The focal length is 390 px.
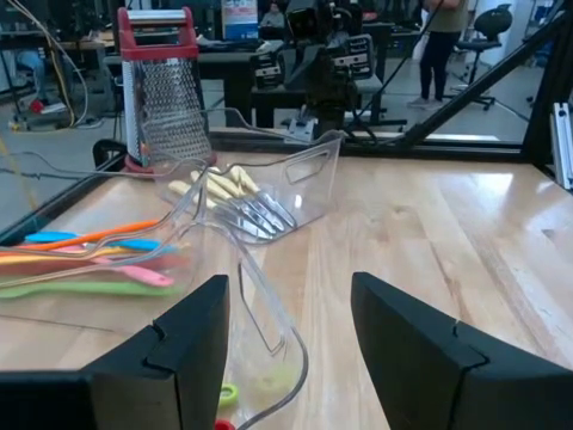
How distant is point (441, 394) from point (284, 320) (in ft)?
0.94

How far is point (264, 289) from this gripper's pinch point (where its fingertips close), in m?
0.28

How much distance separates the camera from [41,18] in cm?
315.9

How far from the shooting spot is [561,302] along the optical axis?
1.226 feet

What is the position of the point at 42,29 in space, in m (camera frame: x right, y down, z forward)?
(-2.090, -1.592, 3.113)

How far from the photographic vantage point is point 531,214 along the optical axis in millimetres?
527

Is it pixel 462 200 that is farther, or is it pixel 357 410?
pixel 462 200

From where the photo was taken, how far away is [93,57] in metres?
3.59

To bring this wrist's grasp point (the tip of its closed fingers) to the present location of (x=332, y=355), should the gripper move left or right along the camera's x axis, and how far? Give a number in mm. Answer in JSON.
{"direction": "right", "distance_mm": 36}

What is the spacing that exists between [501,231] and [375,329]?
0.46 metres

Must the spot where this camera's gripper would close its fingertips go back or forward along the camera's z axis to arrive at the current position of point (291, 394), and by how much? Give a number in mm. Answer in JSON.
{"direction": "forward", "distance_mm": 165}

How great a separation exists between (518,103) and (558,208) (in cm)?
400.3

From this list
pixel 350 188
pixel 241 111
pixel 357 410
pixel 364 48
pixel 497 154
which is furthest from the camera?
pixel 241 111

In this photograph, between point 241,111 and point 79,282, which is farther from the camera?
point 241,111

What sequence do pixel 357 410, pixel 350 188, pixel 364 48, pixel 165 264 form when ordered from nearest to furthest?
pixel 357 410 → pixel 165 264 → pixel 364 48 → pixel 350 188

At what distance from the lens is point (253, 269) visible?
41.0 cm

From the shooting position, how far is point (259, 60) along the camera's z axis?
1.938 ft

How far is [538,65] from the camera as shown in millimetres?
660

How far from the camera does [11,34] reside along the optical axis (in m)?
3.26

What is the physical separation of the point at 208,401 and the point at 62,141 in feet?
12.45

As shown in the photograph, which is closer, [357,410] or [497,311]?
[357,410]

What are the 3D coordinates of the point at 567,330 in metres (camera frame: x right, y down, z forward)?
(0.234, 0.097, 0.343)

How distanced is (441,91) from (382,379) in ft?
13.22

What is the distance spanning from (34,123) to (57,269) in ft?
13.38

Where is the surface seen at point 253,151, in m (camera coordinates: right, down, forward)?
(-0.065, -0.123, 0.748)

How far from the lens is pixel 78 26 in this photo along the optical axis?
3.36m

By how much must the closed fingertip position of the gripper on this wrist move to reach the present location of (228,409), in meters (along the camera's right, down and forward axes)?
(-0.040, 0.114, 0.152)
